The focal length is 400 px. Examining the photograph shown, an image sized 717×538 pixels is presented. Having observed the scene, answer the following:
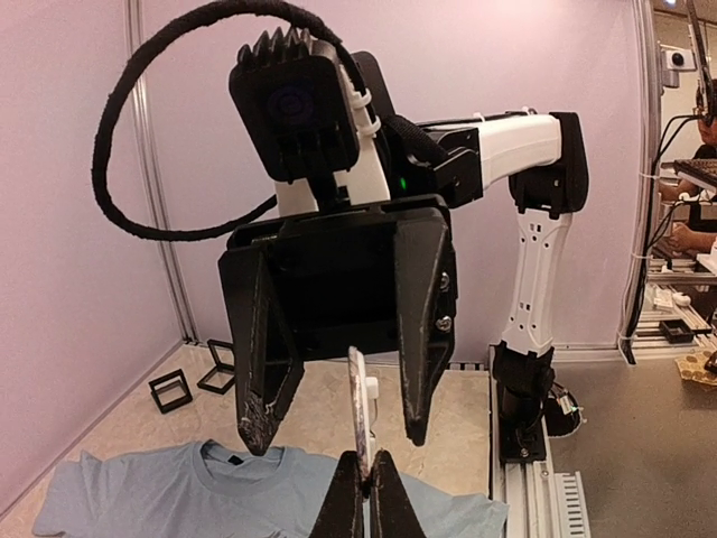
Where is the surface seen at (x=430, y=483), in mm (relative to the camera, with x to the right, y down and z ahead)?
(98, 293, 483)

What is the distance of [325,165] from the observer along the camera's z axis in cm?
13.6

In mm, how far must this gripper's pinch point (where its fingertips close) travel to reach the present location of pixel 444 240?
80

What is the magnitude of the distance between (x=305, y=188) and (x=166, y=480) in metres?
0.557

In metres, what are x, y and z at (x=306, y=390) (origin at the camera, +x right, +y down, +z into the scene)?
(-0.099, 0.227, 0.717)

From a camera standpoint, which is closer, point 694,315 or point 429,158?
point 429,158

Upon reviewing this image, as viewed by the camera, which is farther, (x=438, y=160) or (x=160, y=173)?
(x=160, y=173)

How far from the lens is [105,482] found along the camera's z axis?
48.2 cm

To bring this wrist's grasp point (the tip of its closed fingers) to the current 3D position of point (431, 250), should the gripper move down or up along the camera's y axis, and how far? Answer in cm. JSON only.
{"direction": "up", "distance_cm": 5.7}

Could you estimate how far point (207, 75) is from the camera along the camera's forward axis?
27.92 inches

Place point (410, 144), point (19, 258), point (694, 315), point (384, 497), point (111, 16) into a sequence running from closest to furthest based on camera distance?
point (384, 497) < point (410, 144) < point (19, 258) < point (111, 16) < point (694, 315)

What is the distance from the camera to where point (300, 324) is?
17.2cm

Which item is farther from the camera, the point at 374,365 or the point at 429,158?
the point at 374,365

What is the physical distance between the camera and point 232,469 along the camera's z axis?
0.519 meters

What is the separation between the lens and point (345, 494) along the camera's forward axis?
72 mm

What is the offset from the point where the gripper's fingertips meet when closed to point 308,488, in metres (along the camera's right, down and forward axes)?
(-0.071, 0.249, 0.391)

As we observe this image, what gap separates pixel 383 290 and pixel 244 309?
6.1cm

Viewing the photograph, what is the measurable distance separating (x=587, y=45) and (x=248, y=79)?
26.53 inches

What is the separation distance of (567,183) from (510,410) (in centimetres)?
34.7

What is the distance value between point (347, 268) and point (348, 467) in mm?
93

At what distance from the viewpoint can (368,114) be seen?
0.150 m

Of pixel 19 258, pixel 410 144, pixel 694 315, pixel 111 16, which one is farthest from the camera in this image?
pixel 694 315

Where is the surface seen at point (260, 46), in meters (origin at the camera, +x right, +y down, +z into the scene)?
(-0.030, -0.068, 0.105)

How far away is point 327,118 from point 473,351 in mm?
759

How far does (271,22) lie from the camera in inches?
25.24

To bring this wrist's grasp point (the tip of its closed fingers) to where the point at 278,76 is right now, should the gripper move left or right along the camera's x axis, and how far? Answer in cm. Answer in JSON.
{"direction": "left", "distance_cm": 2.6}

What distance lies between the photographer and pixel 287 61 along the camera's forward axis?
0.104 m
